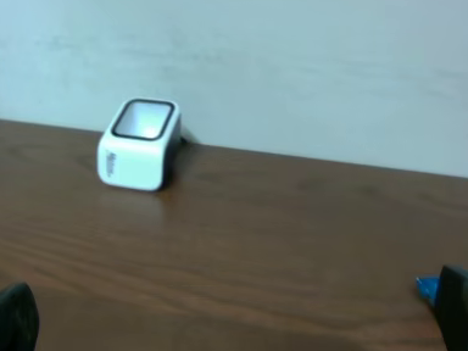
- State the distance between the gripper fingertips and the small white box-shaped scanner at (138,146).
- 0.421m.
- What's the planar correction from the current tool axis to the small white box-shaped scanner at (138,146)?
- Left: 0.112m, down: 0.114m.
